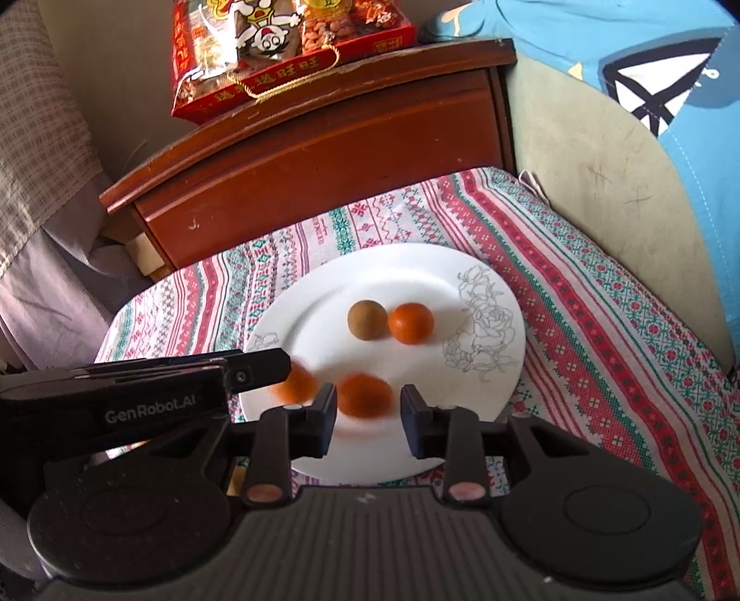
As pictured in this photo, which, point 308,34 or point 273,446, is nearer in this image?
point 273,446

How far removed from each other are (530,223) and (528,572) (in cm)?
30.0

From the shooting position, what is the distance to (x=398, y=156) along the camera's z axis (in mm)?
344

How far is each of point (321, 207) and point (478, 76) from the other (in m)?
0.231

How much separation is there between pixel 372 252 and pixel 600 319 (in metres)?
0.197

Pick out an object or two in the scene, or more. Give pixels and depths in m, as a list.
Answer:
- plate [462, 258]: 0.264 m

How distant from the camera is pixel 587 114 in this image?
0.197m

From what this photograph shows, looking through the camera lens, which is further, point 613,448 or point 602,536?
point 613,448

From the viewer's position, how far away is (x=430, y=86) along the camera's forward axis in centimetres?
29.3

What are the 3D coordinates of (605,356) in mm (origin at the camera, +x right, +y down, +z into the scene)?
(150, 28, 177)

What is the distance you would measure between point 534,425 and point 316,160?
333 millimetres

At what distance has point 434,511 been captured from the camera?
52mm

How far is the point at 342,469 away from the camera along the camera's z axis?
17.5cm

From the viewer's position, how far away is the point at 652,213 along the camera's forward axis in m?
0.169

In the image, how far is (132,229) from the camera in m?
0.546

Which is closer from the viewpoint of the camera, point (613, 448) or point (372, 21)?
point (613, 448)

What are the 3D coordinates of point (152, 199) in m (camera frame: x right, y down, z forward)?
(-0.248, -0.131, 0.333)

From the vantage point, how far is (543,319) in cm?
21.3
